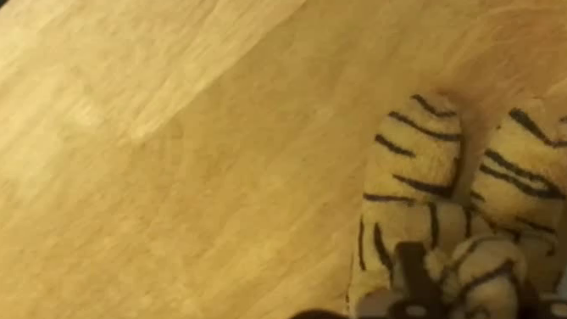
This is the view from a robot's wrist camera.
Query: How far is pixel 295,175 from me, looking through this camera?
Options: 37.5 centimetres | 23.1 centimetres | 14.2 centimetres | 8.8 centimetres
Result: 23.1 centimetres
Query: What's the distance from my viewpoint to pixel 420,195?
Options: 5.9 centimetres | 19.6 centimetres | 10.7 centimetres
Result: 19.6 centimetres
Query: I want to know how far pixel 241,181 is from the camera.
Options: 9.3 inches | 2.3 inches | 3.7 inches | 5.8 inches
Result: 9.3 inches
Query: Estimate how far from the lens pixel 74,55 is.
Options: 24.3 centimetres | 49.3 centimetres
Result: 24.3 centimetres
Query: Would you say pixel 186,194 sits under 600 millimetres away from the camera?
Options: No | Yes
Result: Yes
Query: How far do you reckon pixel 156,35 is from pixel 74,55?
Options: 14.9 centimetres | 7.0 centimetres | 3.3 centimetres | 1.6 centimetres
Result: 3.3 centimetres
